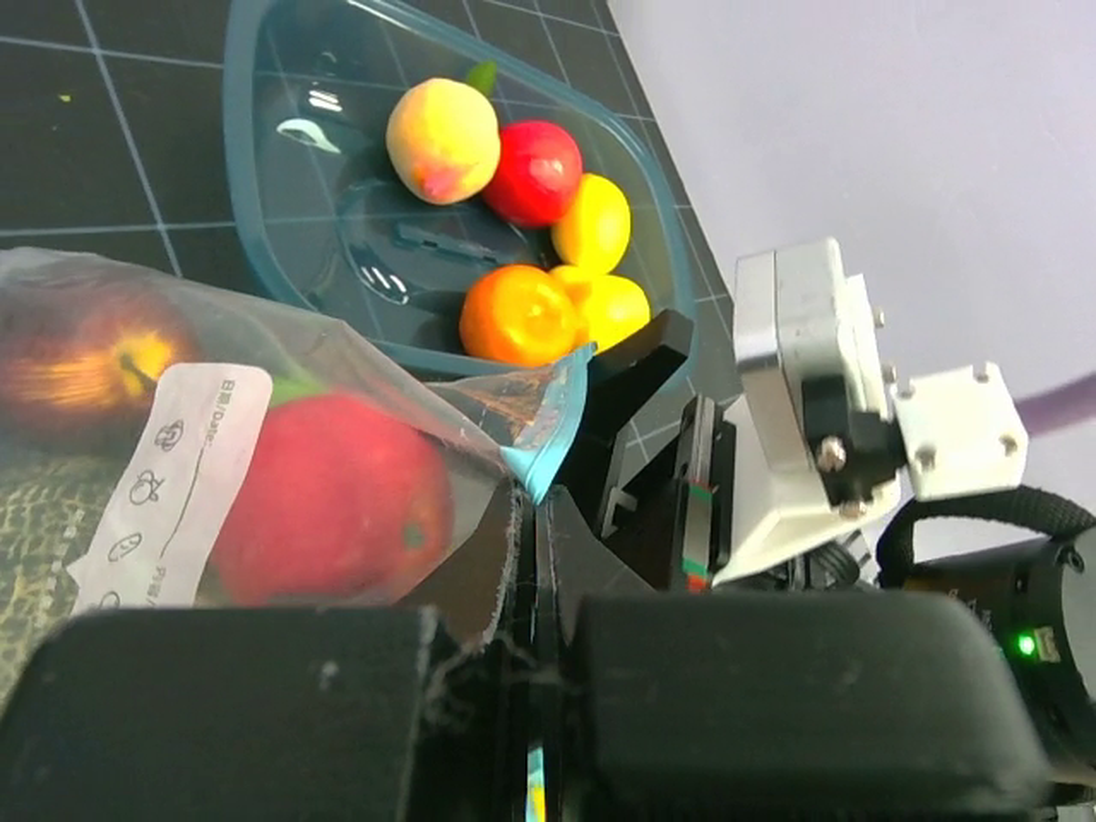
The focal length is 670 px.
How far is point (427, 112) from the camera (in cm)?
43.8
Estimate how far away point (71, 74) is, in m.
0.360
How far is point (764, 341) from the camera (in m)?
0.142
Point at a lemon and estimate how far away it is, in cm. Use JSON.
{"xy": [591, 235], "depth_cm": 54.2}
